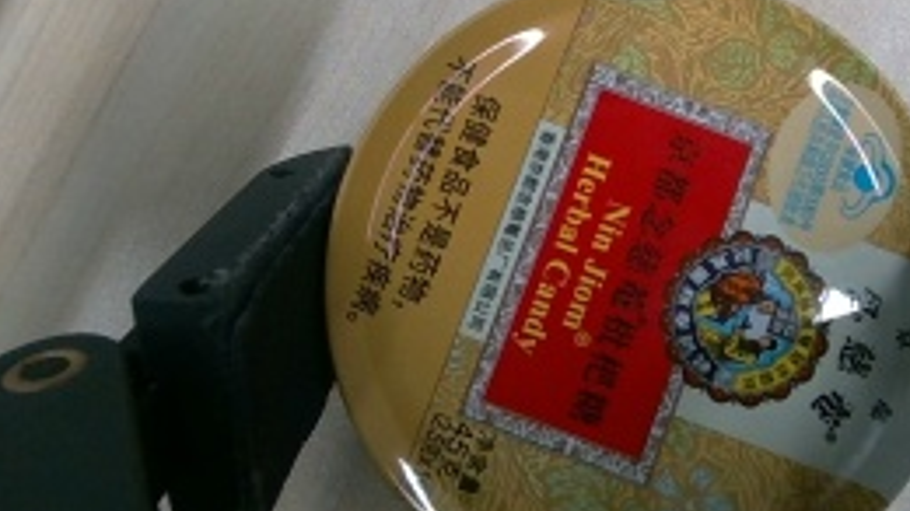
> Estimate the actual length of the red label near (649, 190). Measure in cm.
3.2 cm.
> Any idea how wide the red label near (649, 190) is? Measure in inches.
0.5 in.
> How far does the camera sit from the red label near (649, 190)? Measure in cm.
7.5 cm.
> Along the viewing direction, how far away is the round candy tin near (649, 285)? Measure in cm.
7.4 cm.
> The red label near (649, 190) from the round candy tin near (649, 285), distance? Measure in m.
0.009 m.
